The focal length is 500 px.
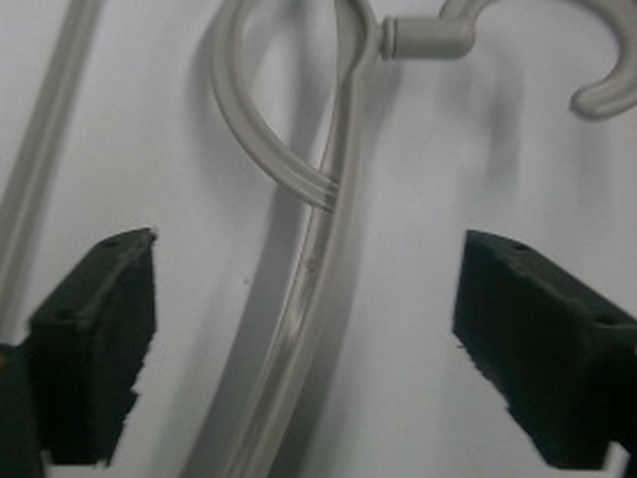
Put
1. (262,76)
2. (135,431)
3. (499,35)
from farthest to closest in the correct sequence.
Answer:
(499,35)
(262,76)
(135,431)

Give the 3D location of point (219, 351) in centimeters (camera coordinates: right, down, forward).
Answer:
(-2.7, 3.0, 13.1)

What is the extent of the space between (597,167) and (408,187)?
76 mm

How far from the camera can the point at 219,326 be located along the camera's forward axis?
13.4cm

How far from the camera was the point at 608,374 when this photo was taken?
0.237ft

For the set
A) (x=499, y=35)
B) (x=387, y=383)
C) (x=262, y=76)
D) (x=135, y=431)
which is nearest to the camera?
(x=135, y=431)

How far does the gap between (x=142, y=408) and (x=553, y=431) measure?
0.091 metres

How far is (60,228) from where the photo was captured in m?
0.134

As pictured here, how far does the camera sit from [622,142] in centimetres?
20.1

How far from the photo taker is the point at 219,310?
136 mm

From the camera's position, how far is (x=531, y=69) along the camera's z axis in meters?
0.208

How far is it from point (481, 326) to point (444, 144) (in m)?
0.100

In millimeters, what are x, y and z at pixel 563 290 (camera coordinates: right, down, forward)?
(37, 8, 80)

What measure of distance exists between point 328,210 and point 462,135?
2.48 inches

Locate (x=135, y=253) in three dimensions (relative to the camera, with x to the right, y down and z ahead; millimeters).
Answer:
(-32, 3, 84)

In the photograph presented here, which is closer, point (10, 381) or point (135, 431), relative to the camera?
point (10, 381)

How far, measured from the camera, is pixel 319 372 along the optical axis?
13.6 cm

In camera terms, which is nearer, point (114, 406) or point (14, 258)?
point (114, 406)

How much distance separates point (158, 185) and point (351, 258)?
6.4 centimetres

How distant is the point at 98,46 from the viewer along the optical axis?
0.166 meters

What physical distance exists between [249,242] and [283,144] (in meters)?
0.035

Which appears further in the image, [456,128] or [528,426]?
[456,128]

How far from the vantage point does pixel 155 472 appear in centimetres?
11.5
